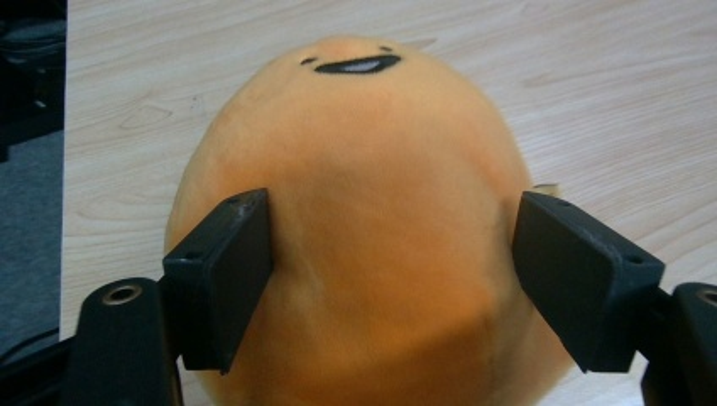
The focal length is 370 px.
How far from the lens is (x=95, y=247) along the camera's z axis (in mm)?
189

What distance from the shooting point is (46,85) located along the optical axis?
3.534 ft

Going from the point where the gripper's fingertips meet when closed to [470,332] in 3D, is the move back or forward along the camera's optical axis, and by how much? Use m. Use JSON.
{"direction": "back", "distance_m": 0.019}

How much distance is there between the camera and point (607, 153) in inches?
7.80

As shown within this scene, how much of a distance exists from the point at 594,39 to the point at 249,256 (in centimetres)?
25.9

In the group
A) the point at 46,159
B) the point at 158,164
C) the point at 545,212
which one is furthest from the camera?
the point at 46,159

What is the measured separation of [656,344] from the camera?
0.065m

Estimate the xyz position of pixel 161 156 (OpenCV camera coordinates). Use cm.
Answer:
(-11.4, -2.7, 21.1)

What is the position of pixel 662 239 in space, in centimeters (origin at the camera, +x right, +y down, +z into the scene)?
(14.7, 1.7, 17.7)

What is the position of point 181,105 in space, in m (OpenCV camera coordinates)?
(-0.110, -0.061, 0.226)

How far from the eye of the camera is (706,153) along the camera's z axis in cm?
19.6

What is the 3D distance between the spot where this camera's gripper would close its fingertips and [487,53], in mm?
174

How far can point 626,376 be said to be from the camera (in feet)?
0.499

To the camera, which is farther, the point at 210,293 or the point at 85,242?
the point at 85,242

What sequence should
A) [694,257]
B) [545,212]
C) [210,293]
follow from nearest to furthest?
1. [210,293]
2. [545,212]
3. [694,257]

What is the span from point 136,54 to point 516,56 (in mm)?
252

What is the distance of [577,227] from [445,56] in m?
0.183

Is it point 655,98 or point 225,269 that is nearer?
point 225,269

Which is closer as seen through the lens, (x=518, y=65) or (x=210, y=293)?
(x=210, y=293)

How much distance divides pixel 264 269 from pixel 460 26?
222mm

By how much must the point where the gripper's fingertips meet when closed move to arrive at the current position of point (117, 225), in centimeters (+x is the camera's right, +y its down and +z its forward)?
(-13.7, 0.4, 8.0)

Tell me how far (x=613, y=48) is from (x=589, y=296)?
22.7cm

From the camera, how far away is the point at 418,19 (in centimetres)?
24.8

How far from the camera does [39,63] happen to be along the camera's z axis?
1082mm

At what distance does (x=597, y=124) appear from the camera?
0.676 feet

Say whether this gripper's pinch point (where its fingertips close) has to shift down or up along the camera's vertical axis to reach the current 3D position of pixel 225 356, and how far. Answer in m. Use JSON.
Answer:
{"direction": "down", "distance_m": 0.022}

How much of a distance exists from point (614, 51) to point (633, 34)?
0.069 ft
